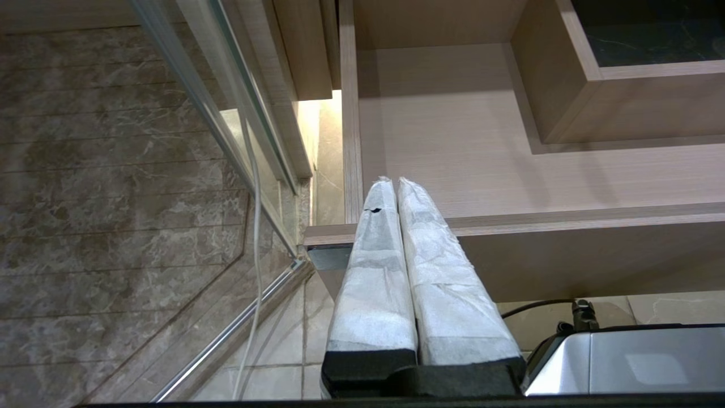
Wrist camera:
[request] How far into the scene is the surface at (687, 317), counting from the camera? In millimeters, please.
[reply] About 606 millimeters.
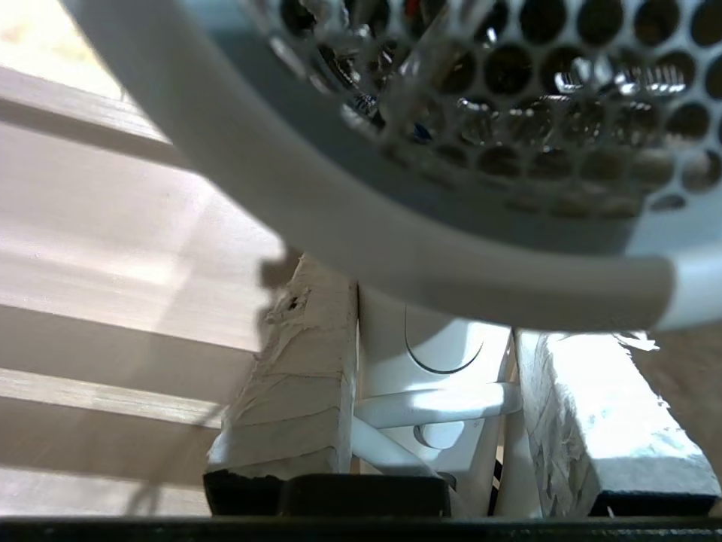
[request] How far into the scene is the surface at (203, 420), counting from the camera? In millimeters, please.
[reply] About 326 millimeters.
